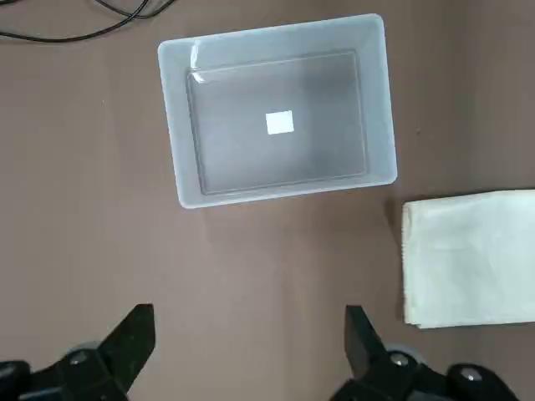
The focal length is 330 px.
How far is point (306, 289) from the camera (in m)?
0.589
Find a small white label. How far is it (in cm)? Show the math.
Pixel: (279, 123)
Edges: (267, 124), (292, 121)
Size in the image = sqrt((292 - 267)^2 + (124 - 121)^2) = 25 px
Physical size ≈ 4.5 cm
Depth = focal length * physical size / size in the image = 330 * 4.5 / 25 = 59.4 cm
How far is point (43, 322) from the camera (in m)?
0.599
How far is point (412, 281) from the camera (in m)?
0.577
